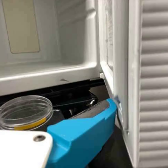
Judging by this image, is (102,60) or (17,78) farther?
(102,60)

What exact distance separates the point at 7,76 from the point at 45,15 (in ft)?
1.195

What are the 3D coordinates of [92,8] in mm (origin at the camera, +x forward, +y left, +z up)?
(400, -22, 191)

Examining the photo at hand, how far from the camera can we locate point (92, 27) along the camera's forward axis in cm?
41.3

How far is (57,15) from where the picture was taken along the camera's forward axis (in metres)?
0.611

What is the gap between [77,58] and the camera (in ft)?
1.716

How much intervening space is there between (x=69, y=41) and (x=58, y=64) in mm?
92

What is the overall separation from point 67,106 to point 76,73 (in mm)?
88

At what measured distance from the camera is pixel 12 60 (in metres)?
0.581

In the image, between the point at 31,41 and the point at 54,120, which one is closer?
the point at 54,120

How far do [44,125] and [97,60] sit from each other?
23.2 cm

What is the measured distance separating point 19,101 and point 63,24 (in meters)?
0.376

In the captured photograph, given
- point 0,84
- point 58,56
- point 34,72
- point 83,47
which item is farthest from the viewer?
point 58,56

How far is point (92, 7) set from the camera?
399 millimetres

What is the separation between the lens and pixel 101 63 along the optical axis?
386mm

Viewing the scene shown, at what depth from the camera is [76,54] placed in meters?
0.533

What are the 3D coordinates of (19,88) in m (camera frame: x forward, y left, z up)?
(0.346, 0.140, -0.010)

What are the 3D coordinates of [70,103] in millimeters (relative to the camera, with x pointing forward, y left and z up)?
(381, 33, -47)

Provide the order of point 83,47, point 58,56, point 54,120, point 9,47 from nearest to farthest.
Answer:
point 54,120 < point 83,47 < point 9,47 < point 58,56

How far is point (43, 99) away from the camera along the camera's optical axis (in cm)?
32.6

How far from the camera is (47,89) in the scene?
0.383 m

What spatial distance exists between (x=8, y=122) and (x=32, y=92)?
102 mm

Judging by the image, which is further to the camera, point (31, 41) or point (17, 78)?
point (31, 41)
